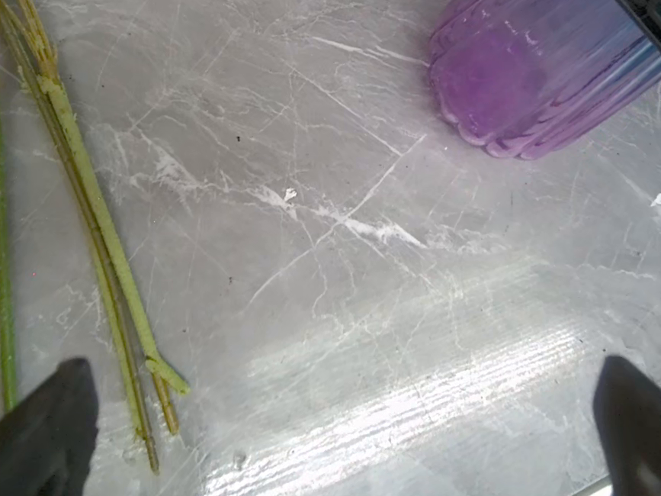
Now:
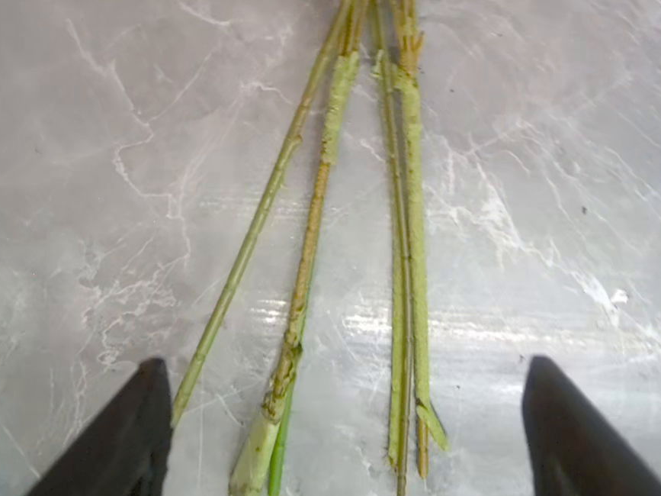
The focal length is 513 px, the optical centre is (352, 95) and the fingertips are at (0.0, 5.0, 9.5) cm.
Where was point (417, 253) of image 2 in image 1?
[104, 221]
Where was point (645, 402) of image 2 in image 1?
[341, 269]
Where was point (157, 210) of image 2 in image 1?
out of view
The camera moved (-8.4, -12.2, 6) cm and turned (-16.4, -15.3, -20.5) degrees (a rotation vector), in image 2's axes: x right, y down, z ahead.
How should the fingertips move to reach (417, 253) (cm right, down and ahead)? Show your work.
Match in image 1: (104, 221)
Lens distortion: small
Corrected for the turn = (104, 221) rotated by (16.4, 15.3, 20.5) degrees = (256, 7)
Disparity in y = 7 - 253 = -246 px
Pixels from centre = 7 - 95 = -88 px
Depth = (focal length × move down - pixels from centre × move ahead) / disparity = (513 × (-12.2) - (-88) × 6) / (-246) = (-6258.6 - (-528)) / (-246) = -5730.6 / (-246) = 23.3 cm
Right of the camera ≈ 3.0 cm
Down from the camera ≈ 6.7 cm
From the fingertips = (right, down, depth) - fingertips = (3.0, 6.7, 23.3) - (0.0, 5.0, 9.5) = (3.0, 1.7, 13.8) cm
Between the fingers? no
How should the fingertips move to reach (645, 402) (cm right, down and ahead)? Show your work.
Match in image 1: (341, 269)
Lens distortion: small
Corrected for the turn = (341, 269) rotated by (16.4, 15.3, 20.5) degrees = (442, 130)
Disparity in y = 130 - 402 = -272 px
Pixels from centre = 130 - 95 = 35 px
Depth = (focal length × move down - pixels from centre × move ahead) / disparity = (513 × (-12.2) - 35 × 6) / (-272) = (-6258.6 - 210) / (-272) = -6468.6 / (-272) = 23.8 cm
Right of the camera ≈ 13.7 cm
Down from the camera ≈ 13.4 cm
From the fingertips = (right, down, depth) - fingertips = (13.7, 13.4, 23.8) - (0.0, 5.0, 9.5) = (13.7, 8.4, 14.3) cm
Between the fingers? no
